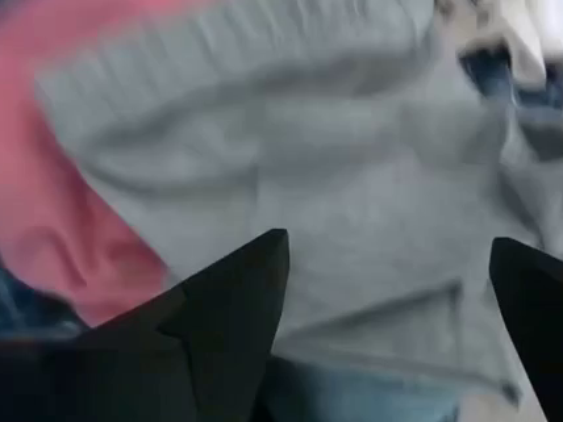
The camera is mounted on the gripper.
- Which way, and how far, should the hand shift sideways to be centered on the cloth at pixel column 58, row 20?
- Left 9.9 centimetres
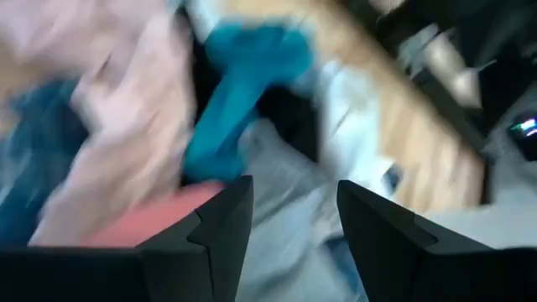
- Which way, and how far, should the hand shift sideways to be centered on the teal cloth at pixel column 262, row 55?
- Left 1.3 centimetres
